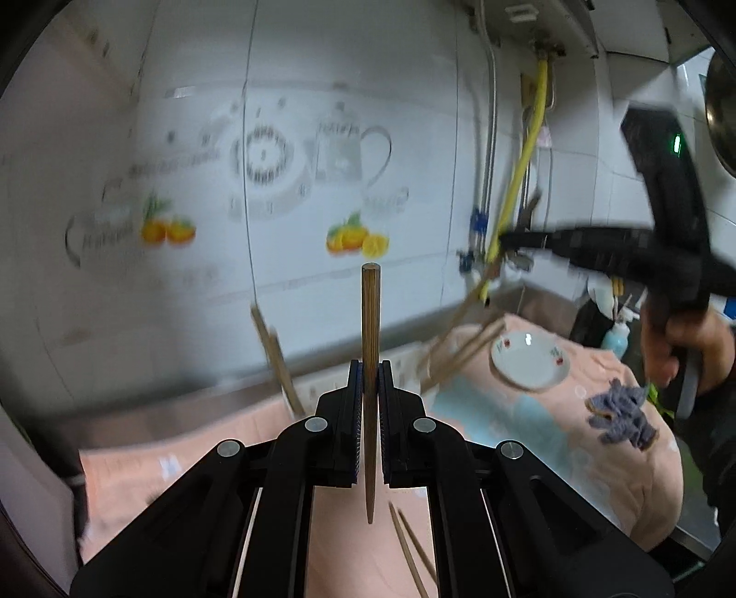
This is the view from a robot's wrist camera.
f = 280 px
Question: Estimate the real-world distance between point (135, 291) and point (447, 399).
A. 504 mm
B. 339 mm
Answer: A. 504 mm

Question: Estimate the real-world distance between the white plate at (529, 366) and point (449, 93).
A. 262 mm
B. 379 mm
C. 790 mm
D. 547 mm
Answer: D. 547 mm

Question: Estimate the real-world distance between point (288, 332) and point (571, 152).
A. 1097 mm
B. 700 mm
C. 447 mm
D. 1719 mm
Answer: B. 700 mm

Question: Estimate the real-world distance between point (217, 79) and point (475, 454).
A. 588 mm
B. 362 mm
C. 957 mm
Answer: B. 362 mm

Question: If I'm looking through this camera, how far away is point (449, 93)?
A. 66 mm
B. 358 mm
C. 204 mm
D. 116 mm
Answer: B. 358 mm

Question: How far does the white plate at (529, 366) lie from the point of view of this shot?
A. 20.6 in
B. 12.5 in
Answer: A. 20.6 in

